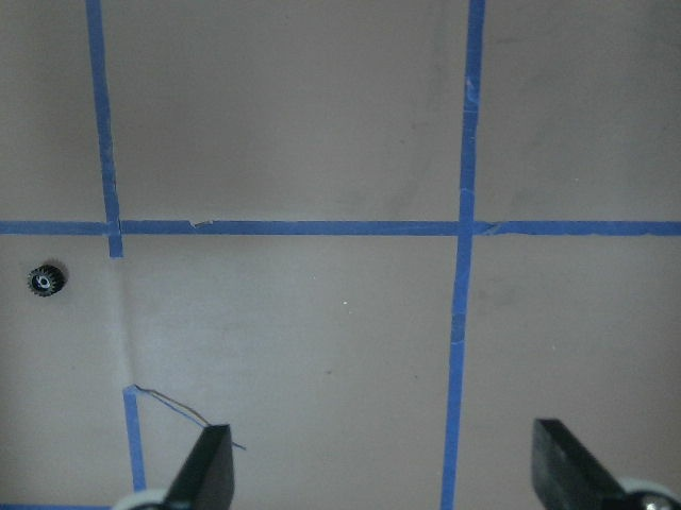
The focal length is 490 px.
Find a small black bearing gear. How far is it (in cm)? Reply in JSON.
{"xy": [46, 281], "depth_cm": 35.3}
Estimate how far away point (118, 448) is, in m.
0.39
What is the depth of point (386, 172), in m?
0.33
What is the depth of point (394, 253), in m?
0.34
